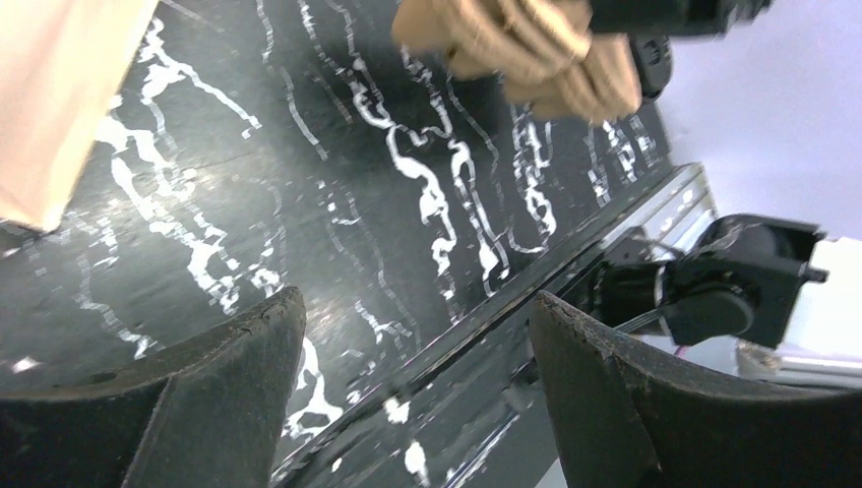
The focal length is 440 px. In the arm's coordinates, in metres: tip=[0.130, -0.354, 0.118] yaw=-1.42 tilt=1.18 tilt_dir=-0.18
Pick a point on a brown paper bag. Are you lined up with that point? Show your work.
Brown paper bag: pixel (70, 40)
Spot straight below the gripper: (296, 311)
Error right in the picture ≈ -0.107 m
Error up in the picture ≈ 0.110 m
Picture right, in the arm's axes = (cos(yaw), sin(yaw)) = (cos(-1.42), sin(-1.42)) = (0.150, -0.989)
Picture up, in the arm's axes = (-sin(yaw), cos(yaw)) = (0.989, 0.150)
Move = error right × picture right + error up × picture up = -0.107 × (0.150, -0.989) + 0.110 × (0.989, 0.150) = (0.093, 0.122) m
Goal = tip + move = (0.130, -0.354) + (0.093, 0.122) = (0.223, -0.232) m
Distance to move = √(0.093² + 0.122²) = 0.153 m
Lined up (within 0.02 m)? 0.153 ≥ 0.02, so no
